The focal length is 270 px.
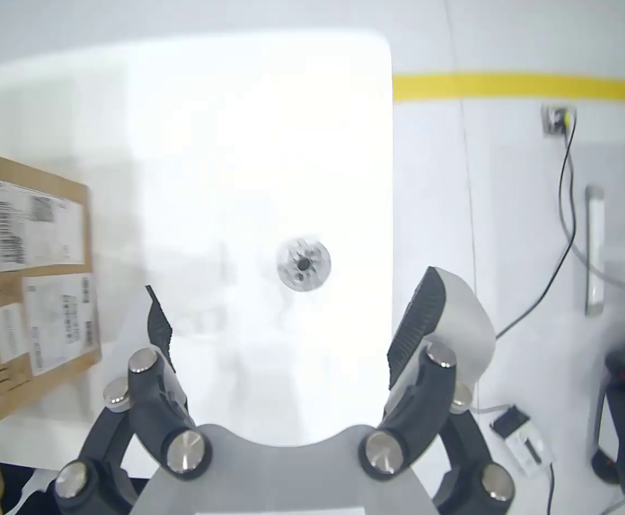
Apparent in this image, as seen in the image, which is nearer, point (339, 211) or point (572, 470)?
point (339, 211)

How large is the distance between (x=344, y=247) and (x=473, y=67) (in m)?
1.078

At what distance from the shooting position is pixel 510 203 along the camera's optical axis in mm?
936

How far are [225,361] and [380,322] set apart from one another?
8.16 inches

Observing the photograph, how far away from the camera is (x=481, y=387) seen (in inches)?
37.05

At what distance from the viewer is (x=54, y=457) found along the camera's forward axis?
1.094ft

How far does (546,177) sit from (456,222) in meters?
0.385

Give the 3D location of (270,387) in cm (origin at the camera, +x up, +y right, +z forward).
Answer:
(-17.0, -5.5, 34.6)

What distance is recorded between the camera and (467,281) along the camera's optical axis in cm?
93.6

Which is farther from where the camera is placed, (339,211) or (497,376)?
(497,376)

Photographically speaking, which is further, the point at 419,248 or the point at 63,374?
the point at 419,248

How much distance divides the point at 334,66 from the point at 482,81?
3.115 ft

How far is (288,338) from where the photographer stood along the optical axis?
1.134ft

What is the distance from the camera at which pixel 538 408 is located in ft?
3.152

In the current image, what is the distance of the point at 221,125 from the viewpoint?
32.7cm

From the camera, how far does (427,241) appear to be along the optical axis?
92.0cm

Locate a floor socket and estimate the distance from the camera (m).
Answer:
(558, 118), 0.953 m

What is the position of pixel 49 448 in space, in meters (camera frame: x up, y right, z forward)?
(-0.272, -0.372, 0.332)
